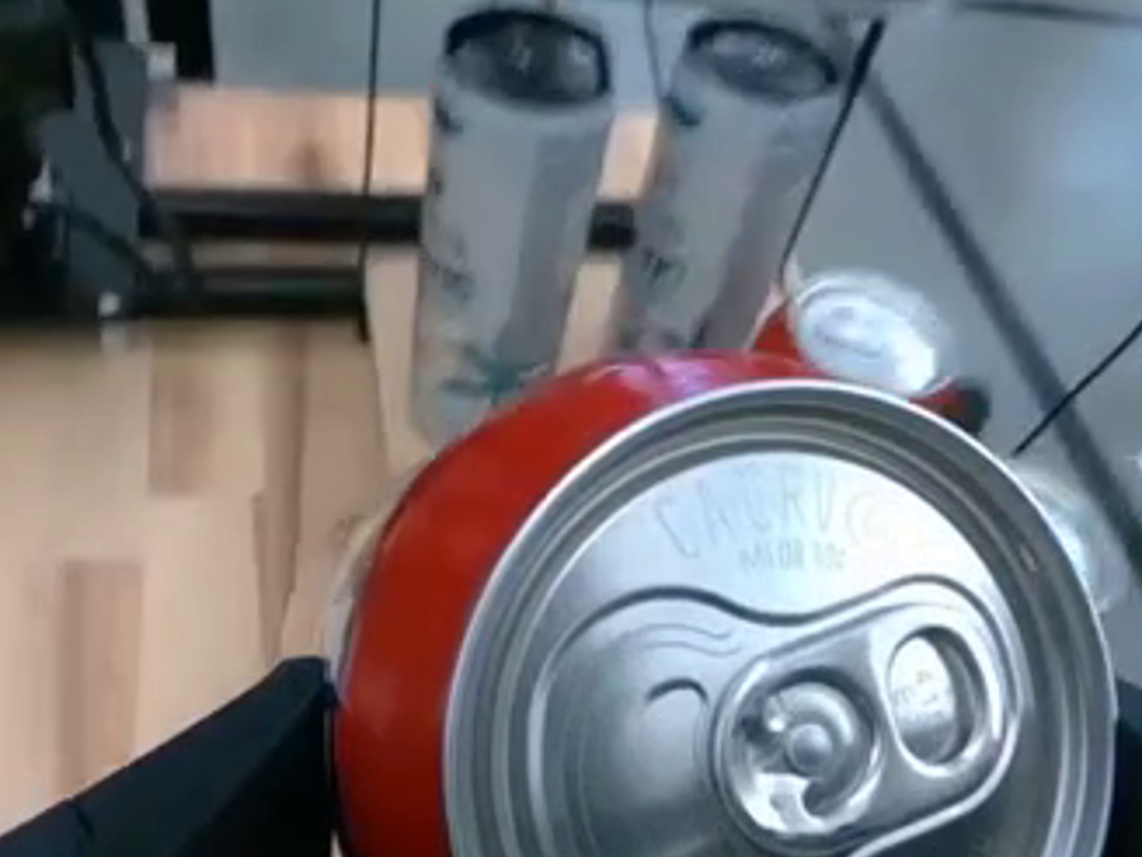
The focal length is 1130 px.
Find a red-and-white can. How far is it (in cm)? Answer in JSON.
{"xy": [722, 729], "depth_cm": 8.0}
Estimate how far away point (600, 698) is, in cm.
8.0
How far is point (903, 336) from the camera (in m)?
0.349
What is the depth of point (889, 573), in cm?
8.6
